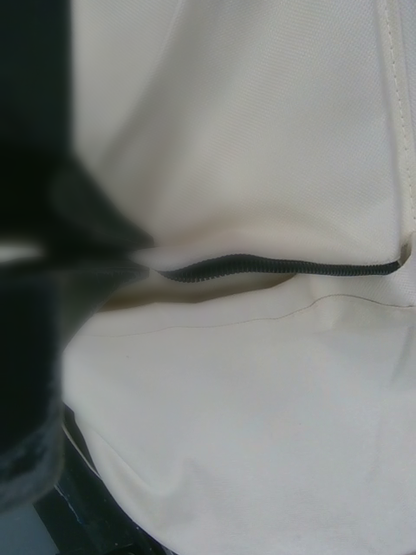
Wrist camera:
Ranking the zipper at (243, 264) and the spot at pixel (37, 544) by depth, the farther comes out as the spot at pixel (37, 544).
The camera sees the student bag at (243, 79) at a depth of 15.4 centimetres.
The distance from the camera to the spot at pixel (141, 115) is 17.0 centimetres.
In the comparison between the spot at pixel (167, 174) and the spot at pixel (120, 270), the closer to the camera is the spot at pixel (120, 270).
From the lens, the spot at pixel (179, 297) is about 20.5 centimetres away.
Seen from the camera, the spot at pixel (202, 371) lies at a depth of 22.5 centimetres.
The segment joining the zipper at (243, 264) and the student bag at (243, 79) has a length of 7.7 centimetres.
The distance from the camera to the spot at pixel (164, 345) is 22.0 centimetres.
